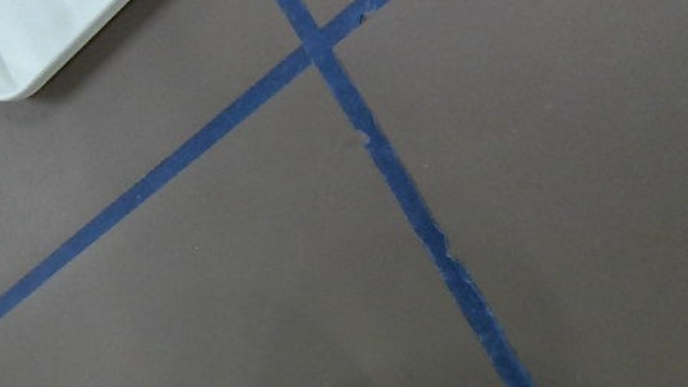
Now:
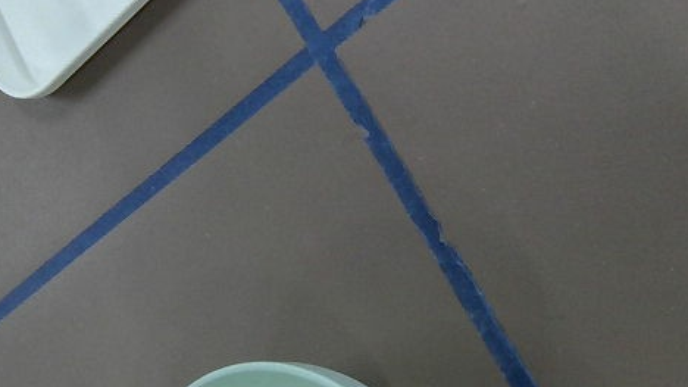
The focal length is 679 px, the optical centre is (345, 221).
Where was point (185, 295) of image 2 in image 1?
[173, 311]
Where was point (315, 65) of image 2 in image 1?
[311, 65]
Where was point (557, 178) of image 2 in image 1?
[576, 189]
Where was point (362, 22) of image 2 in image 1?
[362, 19]
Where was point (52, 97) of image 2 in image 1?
[32, 99]
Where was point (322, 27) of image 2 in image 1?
[319, 24]
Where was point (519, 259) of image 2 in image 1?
[534, 277]
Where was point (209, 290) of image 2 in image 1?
[198, 307]
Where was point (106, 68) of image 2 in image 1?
[89, 68]
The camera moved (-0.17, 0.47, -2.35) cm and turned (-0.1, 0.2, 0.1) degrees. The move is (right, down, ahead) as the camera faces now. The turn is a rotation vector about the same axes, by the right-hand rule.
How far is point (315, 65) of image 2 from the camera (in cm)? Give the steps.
In image 1: (311, 65)
Lens distortion: small
With the camera's turn undone = (311, 65) rotated by (0.1, -0.2, -0.1) degrees = (308, 64)
Shift in x = 308 − 315 = -7 px, too small to triangulate
Depth by eye ≈ 31.0 cm
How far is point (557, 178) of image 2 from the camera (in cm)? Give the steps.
In image 1: (576, 189)
Lens distortion: small
With the camera's turn undone = (576, 189) rotated by (0.1, -0.2, -0.1) degrees = (573, 187)
Shift in x = 573 − 557 = 16 px
Pixels from centre = 573 − 345 = 228 px
Depth = (focal length × move right − pixels from centre × move ahead) ÷ shift = (679 × (-0.17) − 228 × (-2.35)) ÷ 16 = (-115.43 − (-535.8)) ÷ 16 = 420.37 ÷ 16 = 26.3 cm
